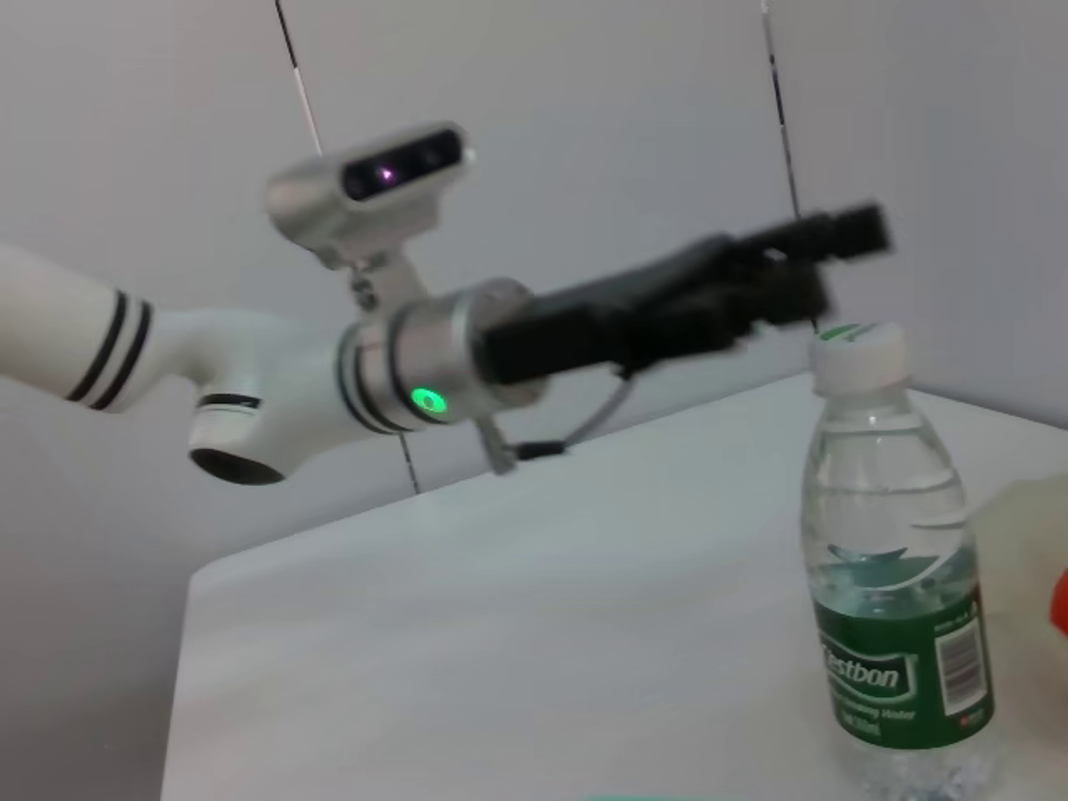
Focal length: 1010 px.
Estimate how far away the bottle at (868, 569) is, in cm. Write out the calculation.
True size ≈ 5.6 cm
Opposite edges: (810, 579), (974, 551)
Size in pixels = sqrt((974 - 810)^2 + (579 - 551)^2) = 166 px
Distance from the camera = focal length * true size / size in pixels = 1010 * 5.6 / 166 = 34.1 cm
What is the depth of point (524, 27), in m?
0.825
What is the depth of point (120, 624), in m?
0.833
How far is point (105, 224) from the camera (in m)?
0.773
